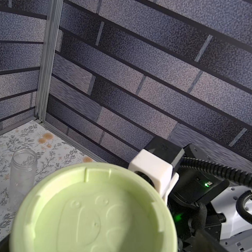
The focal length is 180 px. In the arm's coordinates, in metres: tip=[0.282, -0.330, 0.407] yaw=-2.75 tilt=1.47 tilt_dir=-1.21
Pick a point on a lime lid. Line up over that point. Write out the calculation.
Lime lid: at (96, 233)
Spot straight below the gripper: (105, 238)
Offset right in the picture ~ -0.008 m
Offset up in the picture ~ -0.006 m (as if seen from straight overhead; perspective puts the point's pixel above the landing spot)
Picture right, in the arm's axes = (cos(yaw), sin(yaw)) = (cos(-2.75), sin(-2.75)) = (-0.924, -0.382)
Picture up, in the arm's axes = (-sin(yaw), cos(yaw)) = (0.382, -0.924)
Move = offset right * picture right + offset up * picture up = -0.008 * (-0.924, -0.382) + (-0.006) * (0.382, -0.924) = (0.005, 0.009) m
New position = tip + move = (0.282, -0.330) + (0.005, 0.009) = (0.287, -0.321) m
Length of the move = sqrt(0.005**2 + 0.009**2) = 0.010 m
Lined up to begin with (within 0.02 m)? 0.010 < 0.02, so yes
